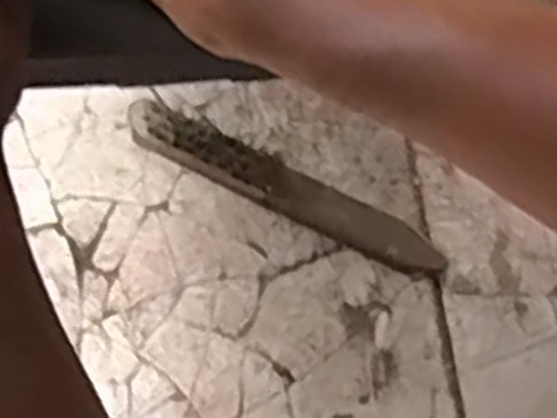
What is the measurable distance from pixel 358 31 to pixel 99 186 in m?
0.392

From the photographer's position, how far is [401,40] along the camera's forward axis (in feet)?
1.094

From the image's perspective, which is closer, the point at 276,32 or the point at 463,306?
the point at 276,32

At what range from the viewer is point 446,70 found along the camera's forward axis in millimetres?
327

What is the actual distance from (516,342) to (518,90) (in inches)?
14.94

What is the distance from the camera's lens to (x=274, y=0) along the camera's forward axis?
34.7 centimetres

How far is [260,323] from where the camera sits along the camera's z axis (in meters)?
0.675

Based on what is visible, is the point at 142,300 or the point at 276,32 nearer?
the point at 276,32

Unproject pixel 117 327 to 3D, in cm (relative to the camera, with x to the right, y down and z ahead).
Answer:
(-10.4, 7.6, 67.2)

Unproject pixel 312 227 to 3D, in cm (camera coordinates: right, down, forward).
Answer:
(2.3, 1.2, 69.0)

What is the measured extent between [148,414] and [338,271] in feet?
0.501

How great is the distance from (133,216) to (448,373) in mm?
231

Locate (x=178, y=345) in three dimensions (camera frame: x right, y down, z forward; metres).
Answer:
(-0.064, 0.087, 0.669)

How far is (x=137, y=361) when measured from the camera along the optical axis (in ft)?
2.185

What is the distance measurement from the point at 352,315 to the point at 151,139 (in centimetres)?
17.9

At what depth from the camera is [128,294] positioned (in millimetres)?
678

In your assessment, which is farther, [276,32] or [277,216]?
[277,216]

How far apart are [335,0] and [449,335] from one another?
37.5 centimetres

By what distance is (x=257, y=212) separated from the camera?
69.5 centimetres

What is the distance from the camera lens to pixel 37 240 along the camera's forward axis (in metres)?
0.691

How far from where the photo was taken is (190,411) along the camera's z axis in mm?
655
